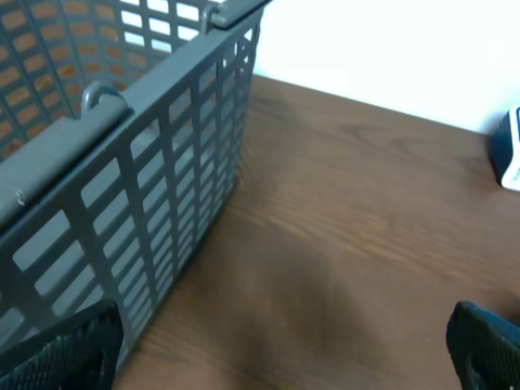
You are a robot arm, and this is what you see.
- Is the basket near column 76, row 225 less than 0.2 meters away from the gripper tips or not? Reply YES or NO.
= YES.
